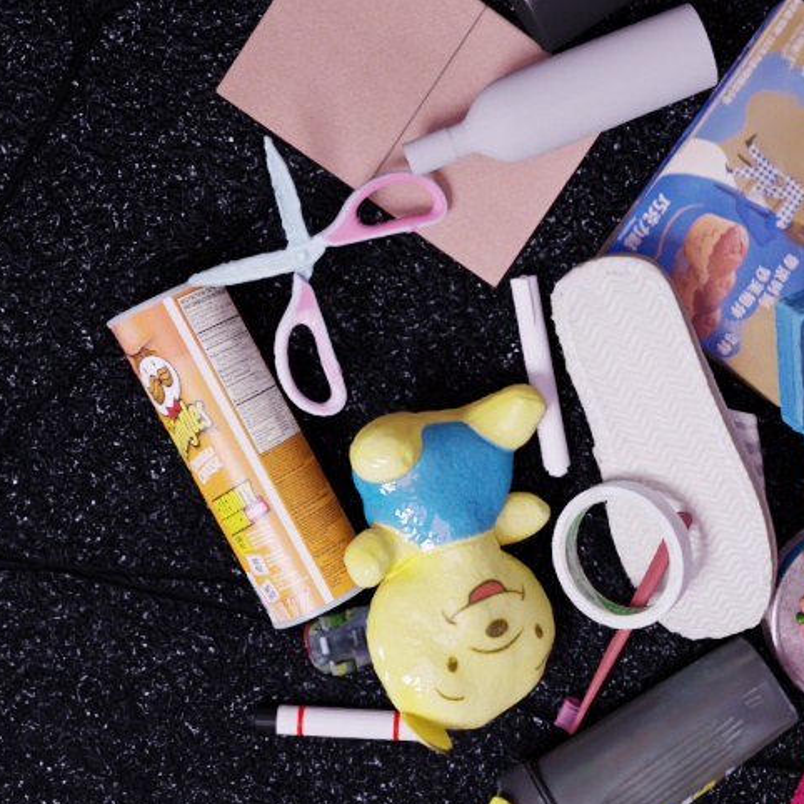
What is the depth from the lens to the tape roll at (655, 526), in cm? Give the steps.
Edges: (621, 480), (621, 629)
True size across the view ≈ 9.5 cm
Size in pixels = 629 − 480 = 149 px
Focal length ≈ 1530 px
Distance = focal length × true size / size in pixels = 1530 × 9.5 / 149 = 97.6 cm
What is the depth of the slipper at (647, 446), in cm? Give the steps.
Edges: (660, 268), (667, 631)
True size across the view ≈ 23.2 cm
Size in pixels = √((667 − 660)² + (631 − 268)²) = 363 px
Distance = focal length × true size / size in pixels = 1530 × 23.2 / 363 = 97.8 cm
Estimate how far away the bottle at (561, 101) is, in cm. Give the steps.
Edges: (406, 161), (710, 41)
True size across the view ≈ 20.2 cm
Size in pixels = √((710 − 406)² + (161 − 41)²) = 327 px
Distance = focal length × true size / size in pixels = 1530 × 20.2 / 327 = 94.5 cm
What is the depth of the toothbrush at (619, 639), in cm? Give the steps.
Edges: (691, 514), (562, 730)
True size across the view ≈ 16.7 cm
Size in pixels = √((691 − 562)² + (730 − 514)²) = 252 px
Distance = focal length × true size / size in pixels = 1530 × 16.7 / 252 = 101.4 cm
